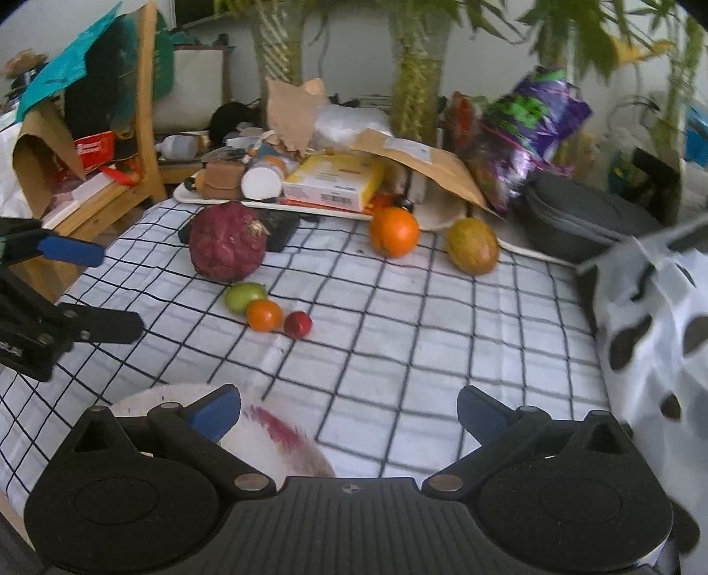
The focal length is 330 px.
Question: How far into the scene is the small green fruit at (244, 297), counting from the camera? Give it in cm. Roughly is fine.
Answer: 28

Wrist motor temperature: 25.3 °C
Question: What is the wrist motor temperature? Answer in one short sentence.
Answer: The wrist motor temperature is 25.3 °C.

Question: What is the Euclidean distance between the small red fruit at (298, 324) and the wooden chair at (146, 115)? Give it in cm. Roughly is fine.
Answer: 81

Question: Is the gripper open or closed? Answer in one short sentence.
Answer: The gripper is open.

Question: Work out which of the white plate at (283, 447) and the dark red dragon fruit at (228, 248) is closer to the camera.
Answer: white plate

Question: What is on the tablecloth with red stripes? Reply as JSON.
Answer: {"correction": "The tablecloth is white with a dark grid, not red stripes", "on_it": "fruit-like items, a plate and assorted clutter"}

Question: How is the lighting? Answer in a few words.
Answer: Soft, fairly even indoor light

Question: In this picture, how far from the camera is the yellow-green mango at (471, 246)? Give it in cm. Roughly is fine.
Answer: 30

